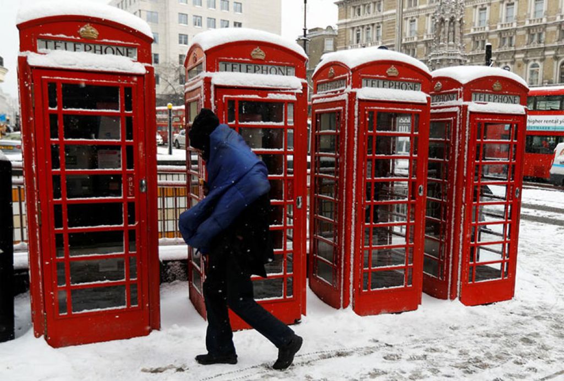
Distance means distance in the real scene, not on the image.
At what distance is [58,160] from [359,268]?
2.99m

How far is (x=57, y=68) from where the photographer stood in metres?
3.63

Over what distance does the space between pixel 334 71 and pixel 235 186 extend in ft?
7.25

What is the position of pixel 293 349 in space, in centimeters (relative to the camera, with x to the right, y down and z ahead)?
(9, 124, 362)

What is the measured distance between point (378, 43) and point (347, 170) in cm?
5528

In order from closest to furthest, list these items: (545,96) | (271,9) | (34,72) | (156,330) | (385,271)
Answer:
(34,72)
(156,330)
(385,271)
(545,96)
(271,9)

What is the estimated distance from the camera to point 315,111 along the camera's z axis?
5.19m

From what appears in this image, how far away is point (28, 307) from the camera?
450 cm

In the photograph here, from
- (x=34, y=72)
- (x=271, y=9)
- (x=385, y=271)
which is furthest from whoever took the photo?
(x=271, y=9)

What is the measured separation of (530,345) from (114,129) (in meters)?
4.24

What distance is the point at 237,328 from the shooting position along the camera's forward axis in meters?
4.40

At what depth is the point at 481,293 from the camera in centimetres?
534

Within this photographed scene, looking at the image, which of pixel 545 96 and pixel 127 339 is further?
pixel 545 96

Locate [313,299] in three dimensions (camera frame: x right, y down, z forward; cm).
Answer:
(36, 124, 530)

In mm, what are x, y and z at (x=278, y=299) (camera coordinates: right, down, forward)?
(-30, 1066, 4547)

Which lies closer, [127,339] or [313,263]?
[127,339]

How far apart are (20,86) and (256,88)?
1899 millimetres

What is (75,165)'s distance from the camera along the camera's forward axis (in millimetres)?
3955

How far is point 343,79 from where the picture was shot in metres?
4.68

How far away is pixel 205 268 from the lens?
167 inches

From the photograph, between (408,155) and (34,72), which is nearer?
(34,72)

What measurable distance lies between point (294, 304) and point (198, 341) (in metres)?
1.02

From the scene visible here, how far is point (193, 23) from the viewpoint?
213 ft
